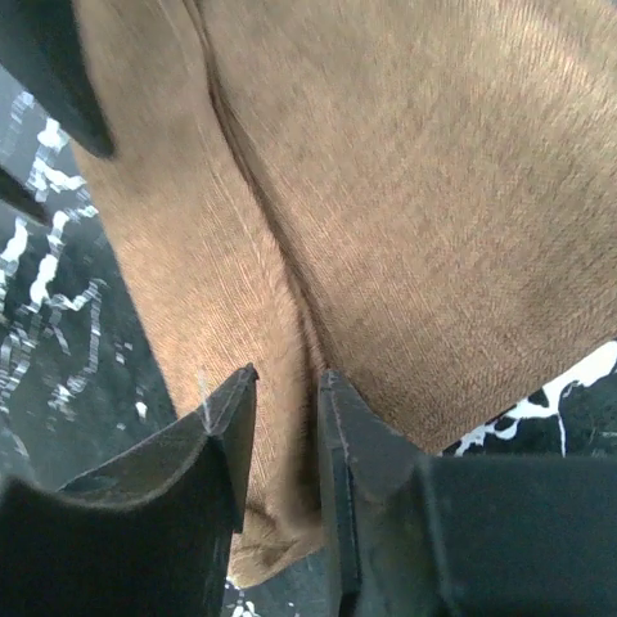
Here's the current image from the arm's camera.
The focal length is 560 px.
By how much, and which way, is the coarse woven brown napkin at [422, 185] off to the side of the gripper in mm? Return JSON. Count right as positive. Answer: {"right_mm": 39}
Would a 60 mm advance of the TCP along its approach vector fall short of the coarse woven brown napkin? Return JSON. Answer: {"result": false}
